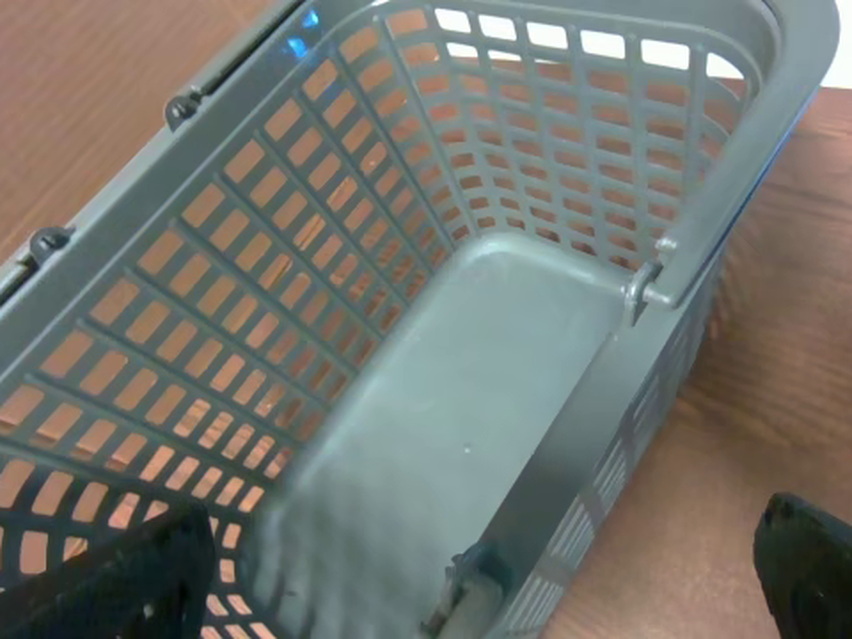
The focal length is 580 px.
1. What is the separation between the fingertips and the grey basket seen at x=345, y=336 in millimetres? Number only.
389
